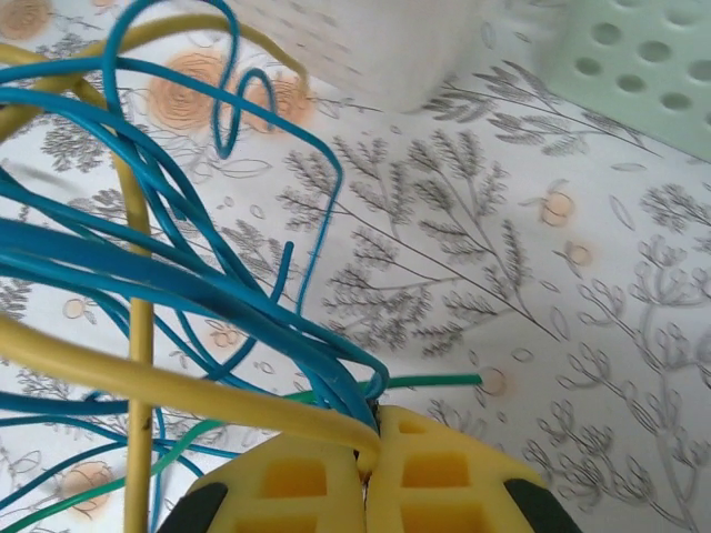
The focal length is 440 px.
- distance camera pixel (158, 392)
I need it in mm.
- Roughly 46 millimeters.
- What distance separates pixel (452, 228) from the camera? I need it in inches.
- Roughly 6.3 inches.
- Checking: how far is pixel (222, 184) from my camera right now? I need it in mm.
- Roughly 176 millimeters.
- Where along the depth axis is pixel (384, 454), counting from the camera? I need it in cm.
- It's about 7.0 centimeters away.
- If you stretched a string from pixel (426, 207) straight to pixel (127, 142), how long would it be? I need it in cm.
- About 10.9 centimeters, straight-line.
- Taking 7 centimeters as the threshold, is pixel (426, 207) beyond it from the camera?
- Yes
